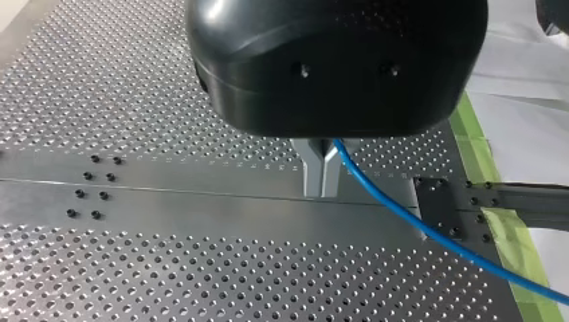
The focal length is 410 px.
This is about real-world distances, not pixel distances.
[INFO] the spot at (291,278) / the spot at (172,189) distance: 7.8 inches.
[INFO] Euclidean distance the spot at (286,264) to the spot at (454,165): 12.1 inches.
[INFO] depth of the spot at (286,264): 19.2 inches.
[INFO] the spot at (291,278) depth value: 18.8 inches.
